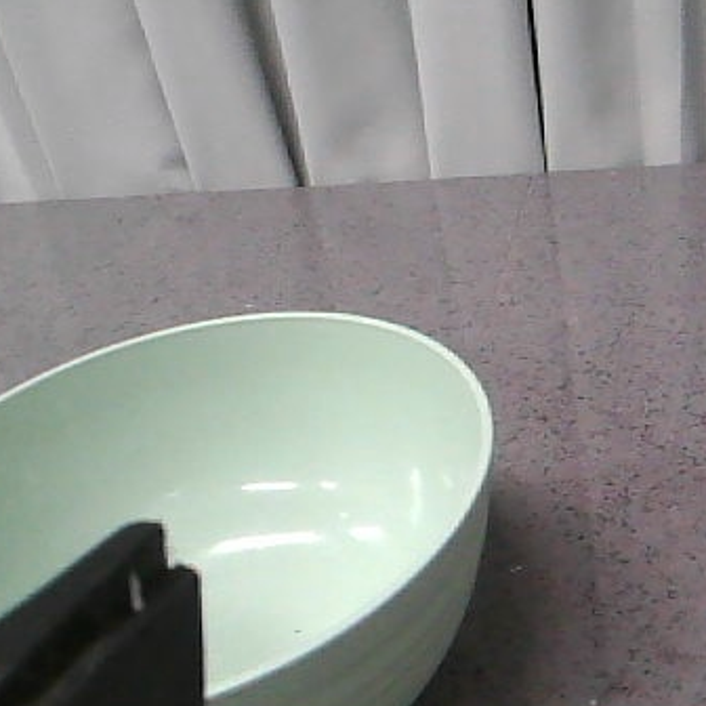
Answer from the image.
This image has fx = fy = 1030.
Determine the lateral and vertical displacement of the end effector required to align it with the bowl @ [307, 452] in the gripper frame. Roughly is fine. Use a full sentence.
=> The gripper should go 8 cm to the left and 13 cm down.
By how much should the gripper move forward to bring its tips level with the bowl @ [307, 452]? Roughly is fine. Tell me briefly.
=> Close to 27 cm.
